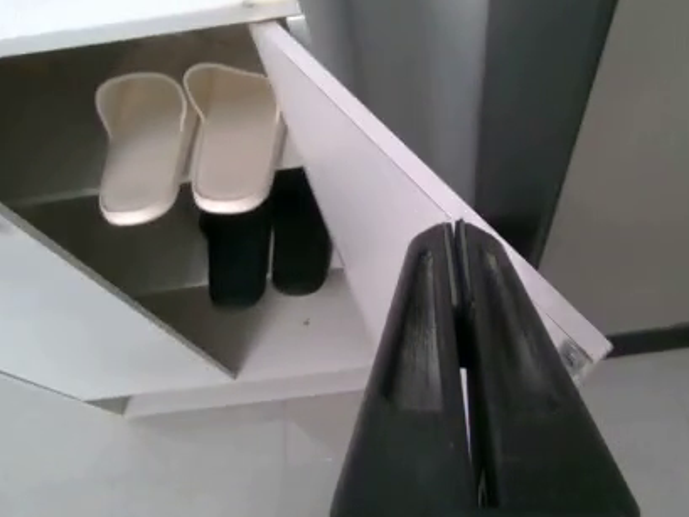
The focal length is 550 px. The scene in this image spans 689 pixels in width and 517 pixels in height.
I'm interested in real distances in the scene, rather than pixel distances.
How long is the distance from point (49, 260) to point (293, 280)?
30.0 centimetres

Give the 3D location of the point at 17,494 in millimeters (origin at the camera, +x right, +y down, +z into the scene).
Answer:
(-627, 458, 1150)

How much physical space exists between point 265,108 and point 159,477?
827 mm

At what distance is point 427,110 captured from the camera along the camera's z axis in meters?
0.87

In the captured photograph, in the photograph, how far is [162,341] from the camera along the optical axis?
80.7cm

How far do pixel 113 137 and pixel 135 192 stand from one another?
7.7 cm

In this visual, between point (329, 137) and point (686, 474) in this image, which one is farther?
point (686, 474)

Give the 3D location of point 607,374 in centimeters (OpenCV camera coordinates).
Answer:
(50.4, 22.4, 101.2)

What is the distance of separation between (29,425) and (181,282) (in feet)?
2.07

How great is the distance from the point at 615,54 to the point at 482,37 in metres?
0.40

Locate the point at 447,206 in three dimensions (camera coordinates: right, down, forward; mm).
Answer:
(46, -24, 248)

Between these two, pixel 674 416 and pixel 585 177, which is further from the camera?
pixel 674 416

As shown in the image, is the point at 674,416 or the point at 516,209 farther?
the point at 674,416

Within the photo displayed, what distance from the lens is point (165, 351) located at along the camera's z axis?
33.22 inches

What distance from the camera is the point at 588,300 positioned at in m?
0.75

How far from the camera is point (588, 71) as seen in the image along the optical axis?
38.7 centimetres

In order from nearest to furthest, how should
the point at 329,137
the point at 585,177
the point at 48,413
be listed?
1. the point at 329,137
2. the point at 585,177
3. the point at 48,413

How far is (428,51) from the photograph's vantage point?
30.18 inches

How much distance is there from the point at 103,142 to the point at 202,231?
227 millimetres

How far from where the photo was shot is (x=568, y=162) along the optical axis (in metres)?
0.47

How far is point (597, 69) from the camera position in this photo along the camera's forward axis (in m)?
0.39

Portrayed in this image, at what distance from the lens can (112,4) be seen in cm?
35.8

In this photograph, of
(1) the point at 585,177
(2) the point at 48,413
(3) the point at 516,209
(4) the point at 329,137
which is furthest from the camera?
(2) the point at 48,413
